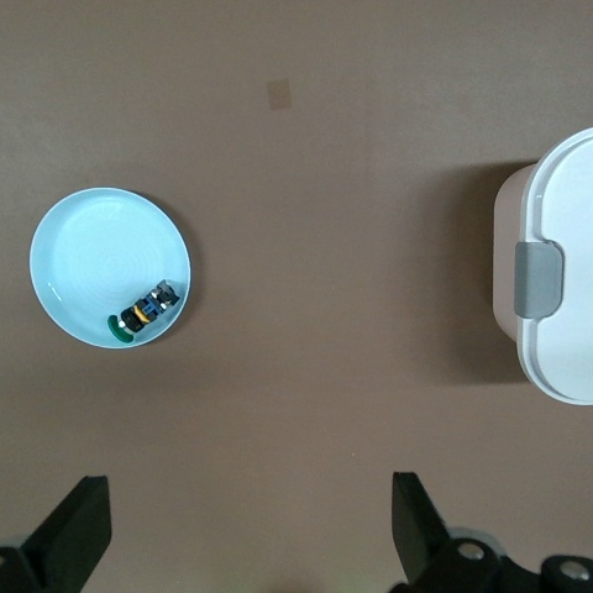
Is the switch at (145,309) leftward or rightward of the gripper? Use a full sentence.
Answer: From the hand's current position, the switch at (145,309) is to the left.
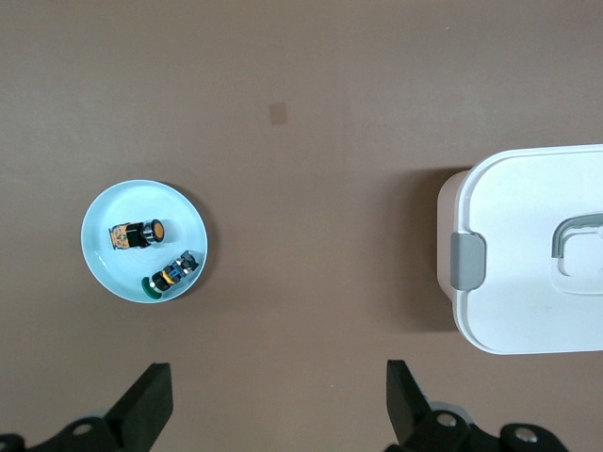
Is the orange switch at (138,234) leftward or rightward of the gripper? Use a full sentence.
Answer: From the hand's current position, the orange switch at (138,234) is to the left.
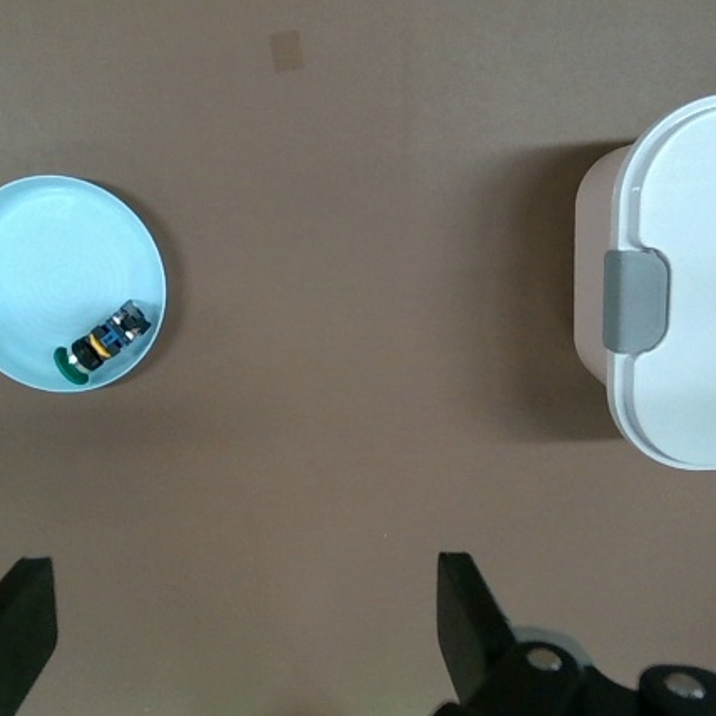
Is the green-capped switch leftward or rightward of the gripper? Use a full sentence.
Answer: From the hand's current position, the green-capped switch is to the left.
